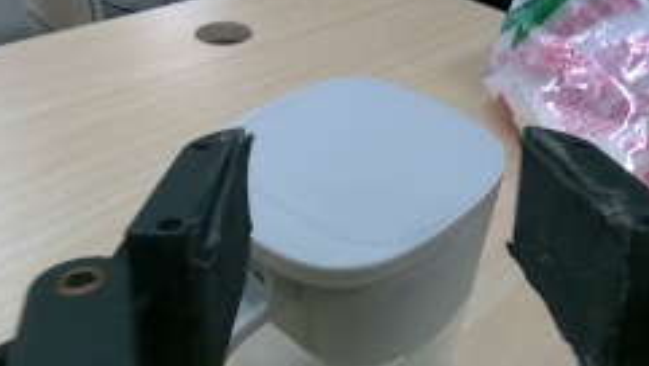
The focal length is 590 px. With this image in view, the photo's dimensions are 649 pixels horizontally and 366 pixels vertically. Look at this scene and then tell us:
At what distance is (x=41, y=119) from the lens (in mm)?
379

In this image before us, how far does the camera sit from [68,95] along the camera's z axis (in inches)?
15.92

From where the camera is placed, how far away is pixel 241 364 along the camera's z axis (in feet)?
0.711

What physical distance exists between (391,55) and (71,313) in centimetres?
44.6

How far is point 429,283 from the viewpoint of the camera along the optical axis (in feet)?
0.527

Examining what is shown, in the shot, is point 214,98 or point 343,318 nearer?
point 343,318

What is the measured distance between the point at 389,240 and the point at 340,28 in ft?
1.338

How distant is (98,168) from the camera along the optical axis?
343mm

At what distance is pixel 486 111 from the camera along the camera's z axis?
41.8cm

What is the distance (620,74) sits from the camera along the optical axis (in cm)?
34.1

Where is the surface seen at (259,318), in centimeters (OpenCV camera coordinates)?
(-1.6, 3.4, 15.4)

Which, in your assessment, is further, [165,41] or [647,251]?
[165,41]

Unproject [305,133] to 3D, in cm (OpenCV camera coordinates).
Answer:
(-0.6, -1.6, 17.9)

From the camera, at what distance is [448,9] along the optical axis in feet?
1.890

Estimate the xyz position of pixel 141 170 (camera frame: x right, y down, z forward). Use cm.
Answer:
(-10.6, -0.8, 34.2)

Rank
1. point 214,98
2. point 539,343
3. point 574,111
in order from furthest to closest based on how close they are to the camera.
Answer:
point 214,98
point 574,111
point 539,343

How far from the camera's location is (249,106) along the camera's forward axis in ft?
1.334

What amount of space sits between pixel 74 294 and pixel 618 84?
0.341 metres

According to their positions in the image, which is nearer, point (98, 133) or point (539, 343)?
point (539, 343)

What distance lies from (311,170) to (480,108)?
28.7cm

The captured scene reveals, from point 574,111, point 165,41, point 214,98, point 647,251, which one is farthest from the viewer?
point 165,41

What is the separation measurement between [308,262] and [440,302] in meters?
0.050
